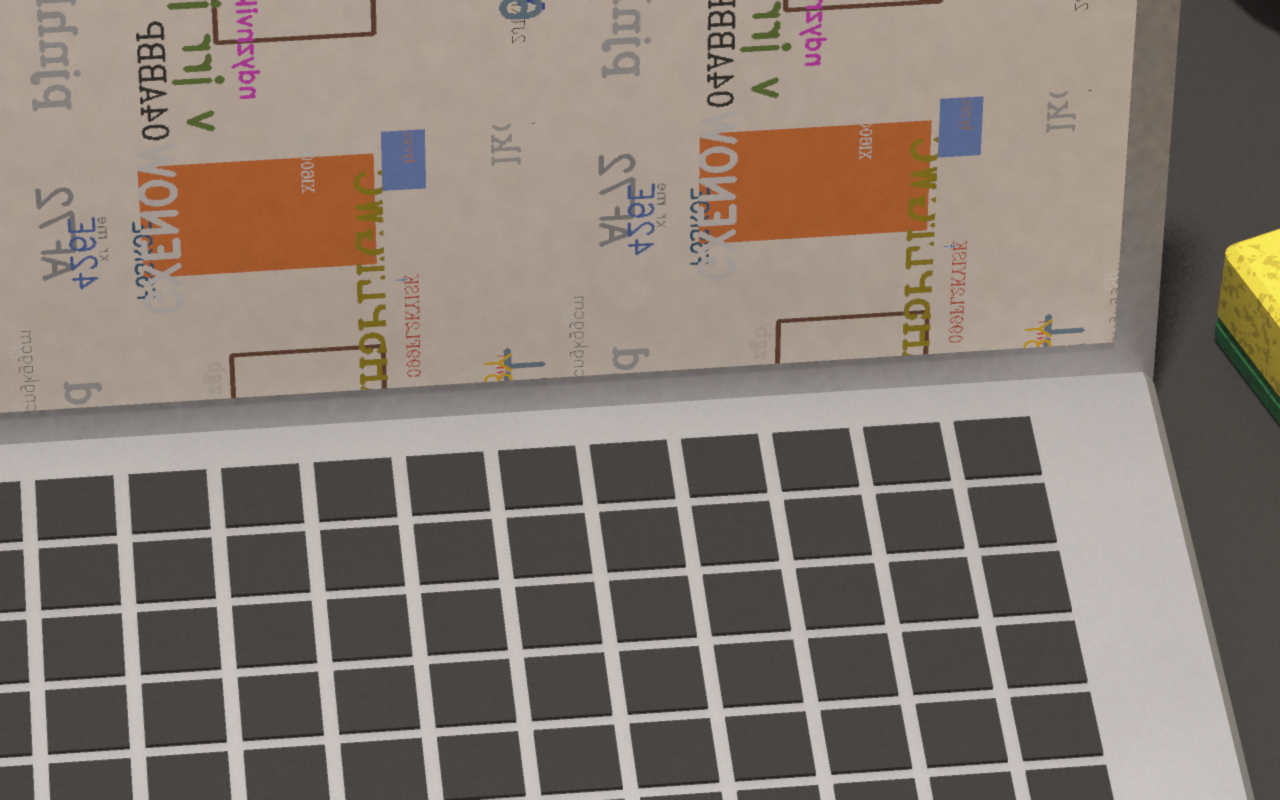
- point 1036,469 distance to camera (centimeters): 114
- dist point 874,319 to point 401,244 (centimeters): 10
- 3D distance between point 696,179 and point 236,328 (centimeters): 10
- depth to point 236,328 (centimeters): 113
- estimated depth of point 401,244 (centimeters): 113
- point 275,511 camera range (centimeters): 113
